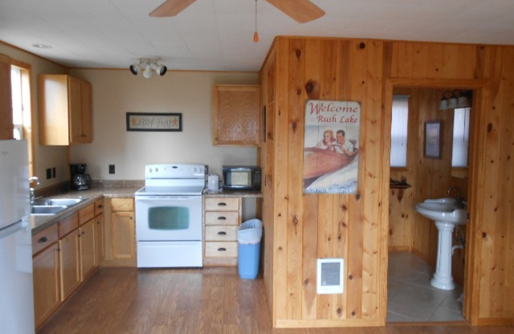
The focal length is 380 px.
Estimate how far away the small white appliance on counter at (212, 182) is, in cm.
454.7
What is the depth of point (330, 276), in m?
3.088
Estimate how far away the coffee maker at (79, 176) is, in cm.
450.0
